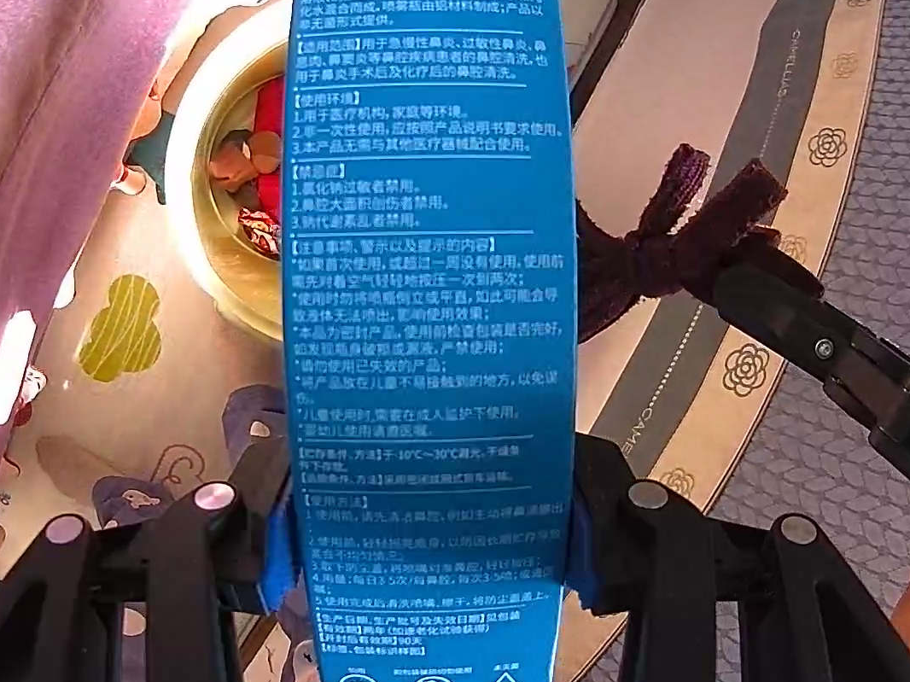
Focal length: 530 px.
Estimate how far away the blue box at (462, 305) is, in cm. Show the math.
Real size ≈ 4.4 cm
Edges: (283, 309), (579, 303)
Size in the image = √((579 - 283)² + (309 - 303)²) = 296 px
Distance = focal length × real size / size in the image = 530 × 4.4 / 296 = 7.9 cm
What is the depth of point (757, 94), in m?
0.413
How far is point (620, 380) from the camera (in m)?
0.414
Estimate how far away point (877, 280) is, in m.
0.256
